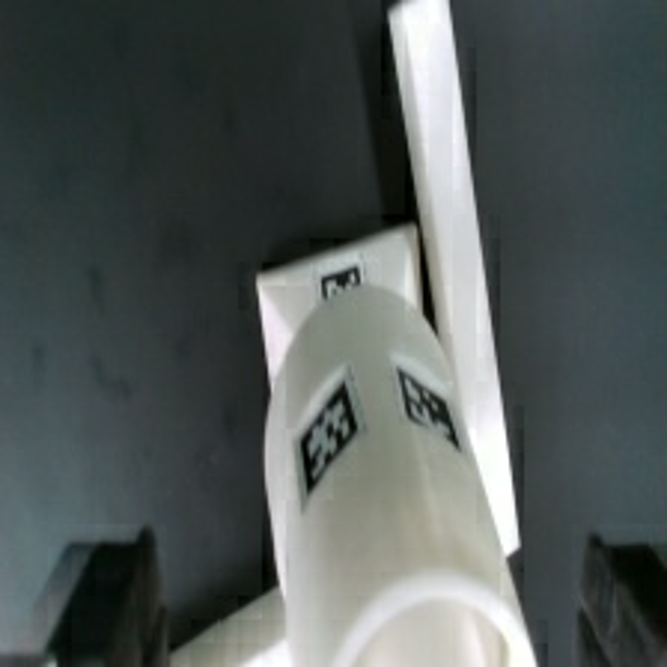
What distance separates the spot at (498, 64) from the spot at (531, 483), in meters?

0.139m

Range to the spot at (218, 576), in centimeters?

27.2cm

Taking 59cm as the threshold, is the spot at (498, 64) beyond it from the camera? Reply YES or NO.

NO

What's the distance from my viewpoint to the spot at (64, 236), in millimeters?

234mm

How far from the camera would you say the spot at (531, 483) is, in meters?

0.282m

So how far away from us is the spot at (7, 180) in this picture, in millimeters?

227mm

